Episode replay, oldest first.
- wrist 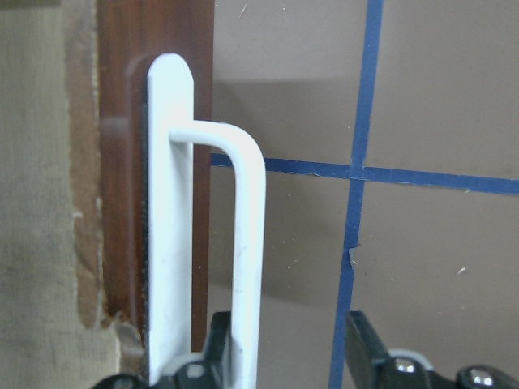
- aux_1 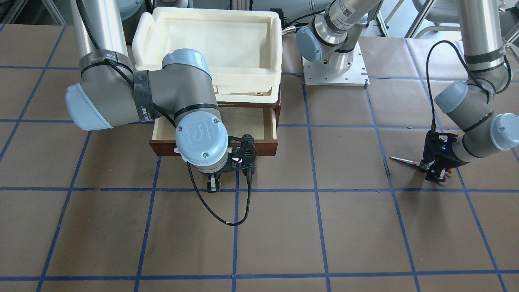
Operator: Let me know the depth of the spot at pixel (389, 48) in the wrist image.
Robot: 9.6 inches
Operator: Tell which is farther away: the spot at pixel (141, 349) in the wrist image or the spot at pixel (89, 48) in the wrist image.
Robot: The spot at pixel (141, 349) in the wrist image
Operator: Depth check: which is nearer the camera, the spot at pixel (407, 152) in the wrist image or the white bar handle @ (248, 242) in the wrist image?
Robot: The white bar handle @ (248, 242) in the wrist image
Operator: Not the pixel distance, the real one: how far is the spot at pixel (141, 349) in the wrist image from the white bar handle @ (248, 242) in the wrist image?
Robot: 2.3 inches
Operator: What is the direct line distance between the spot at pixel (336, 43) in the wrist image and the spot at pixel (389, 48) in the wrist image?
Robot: 1.4 inches
